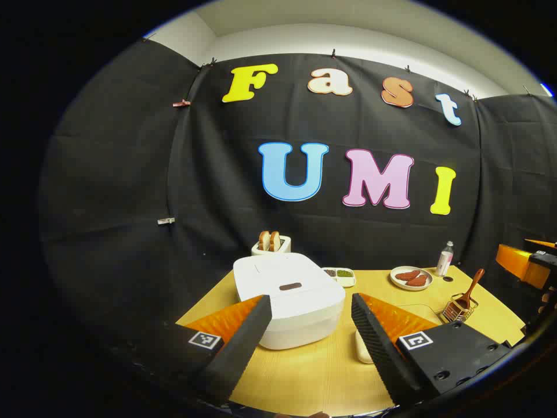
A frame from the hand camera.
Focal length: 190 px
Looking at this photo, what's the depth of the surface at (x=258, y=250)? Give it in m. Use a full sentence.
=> From the viewpoint of this photo, the surface at (x=258, y=250) is 0.662 meters away.
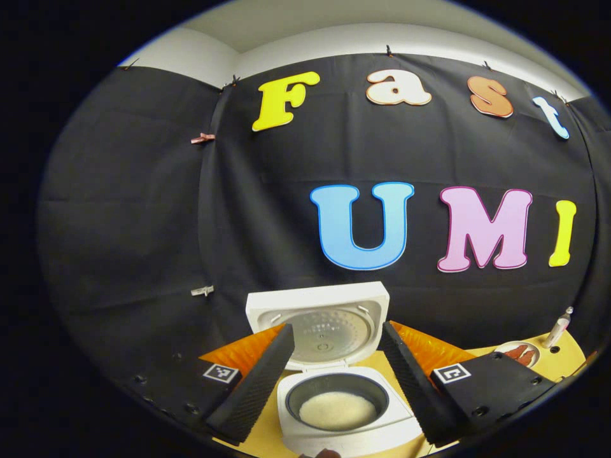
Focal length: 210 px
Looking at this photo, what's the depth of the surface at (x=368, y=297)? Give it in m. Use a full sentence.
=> From the viewpoint of this photo, the surface at (x=368, y=297) is 0.286 meters away.
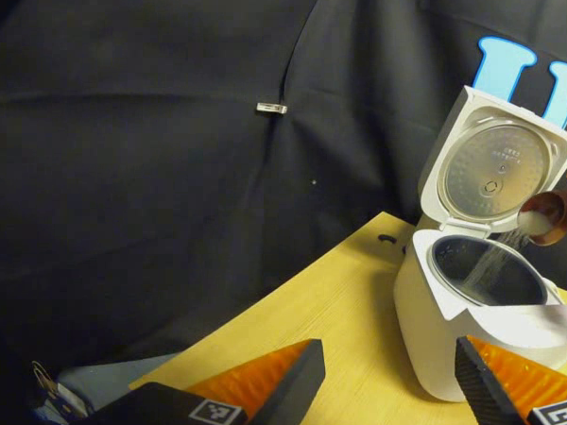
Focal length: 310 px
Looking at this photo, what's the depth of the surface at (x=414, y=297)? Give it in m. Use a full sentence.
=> From the viewpoint of this photo, the surface at (x=414, y=297) is 0.367 meters away.
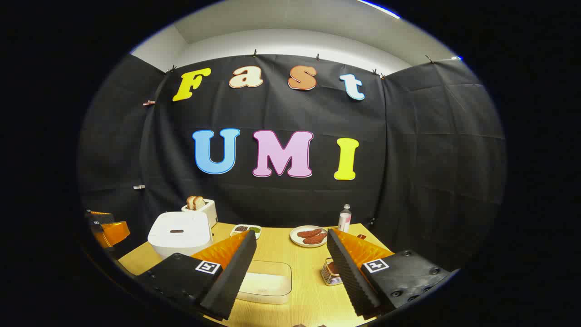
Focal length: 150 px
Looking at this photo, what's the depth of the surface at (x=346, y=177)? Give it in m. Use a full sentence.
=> From the viewpoint of this photo, the surface at (x=346, y=177) is 0.913 meters away.
